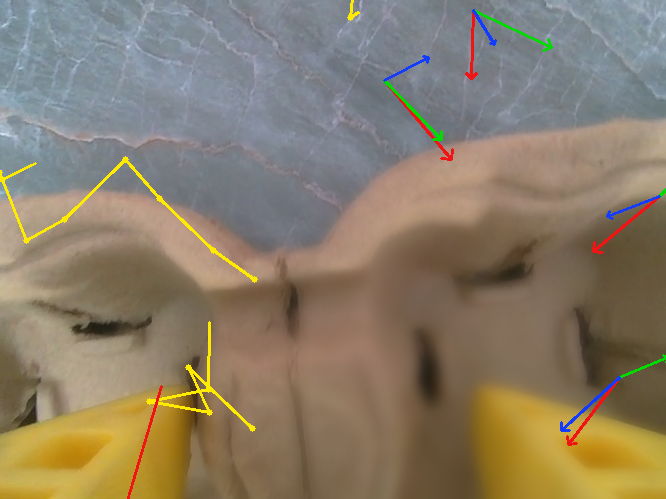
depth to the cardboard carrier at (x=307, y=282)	8.3cm
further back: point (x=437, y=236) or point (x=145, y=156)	point (x=145, y=156)
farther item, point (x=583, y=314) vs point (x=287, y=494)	point (x=583, y=314)
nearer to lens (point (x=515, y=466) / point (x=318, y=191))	point (x=515, y=466)
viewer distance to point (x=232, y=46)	14.7cm
